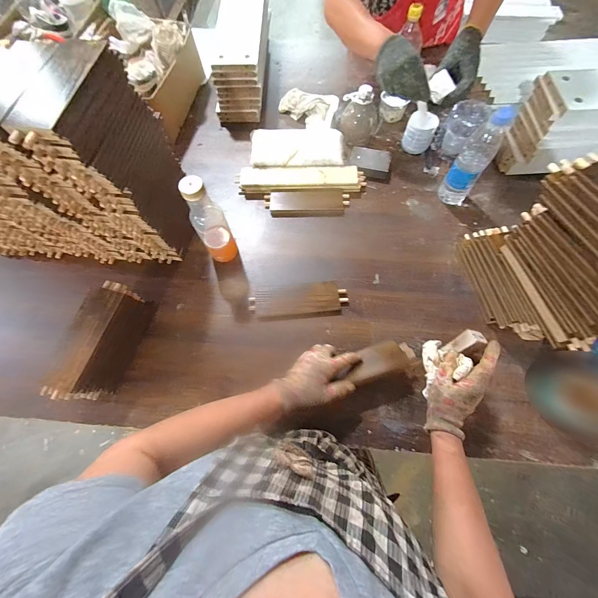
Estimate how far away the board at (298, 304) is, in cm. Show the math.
Edge pixels: (248, 307), (348, 296)
Physical span ≈ 21.7 cm
Span in the image = √((348 - 248)² + (307 - 296)²) = 101 px
Focal length ≈ 270 px
Distance from the camera = focal length × physical span / span in the image = 270 × 21.7 / 101 = 58.0 cm
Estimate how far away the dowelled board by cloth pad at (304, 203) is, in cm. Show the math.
Edge pixels: (268, 204), (349, 202)
Physical span ≈ 20.0 cm
Span in the image = √((349 - 268)² + (204 - 202)²) = 81 px
Distance from the camera = focal length × physical span / span in the image = 270 × 20.0 / 81 = 66.7 cm
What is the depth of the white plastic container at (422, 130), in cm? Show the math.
Edge pixels: (428, 111), (409, 154)
Physical span ≈ 12.2 cm
Span in the image = √((428 - 409)² + (154 - 111)²) = 47 px
Distance from the camera = focal length × physical span / span in the image = 270 × 12.2 / 47 = 70.1 cm
